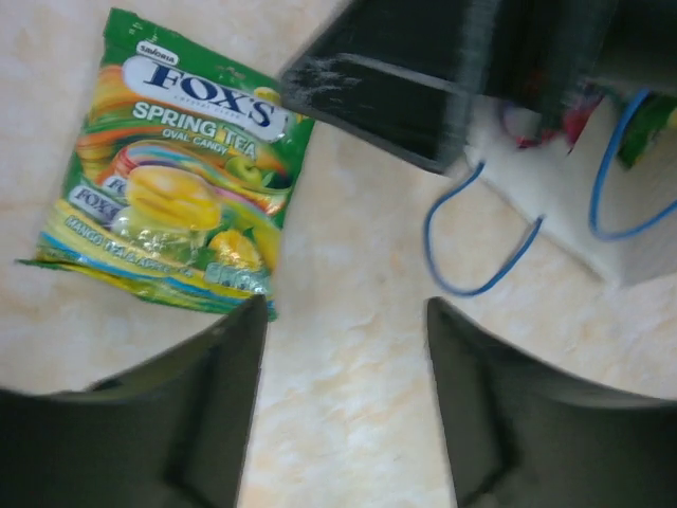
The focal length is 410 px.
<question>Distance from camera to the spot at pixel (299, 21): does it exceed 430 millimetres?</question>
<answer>no</answer>
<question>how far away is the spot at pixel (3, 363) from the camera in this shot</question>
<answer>213 millimetres</answer>
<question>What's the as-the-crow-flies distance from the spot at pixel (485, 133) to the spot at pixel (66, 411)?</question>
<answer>369 millimetres</answer>
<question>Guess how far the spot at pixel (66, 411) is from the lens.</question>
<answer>45 millimetres</answer>
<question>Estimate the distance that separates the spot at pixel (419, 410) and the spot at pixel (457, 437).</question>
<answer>200 millimetres</answer>
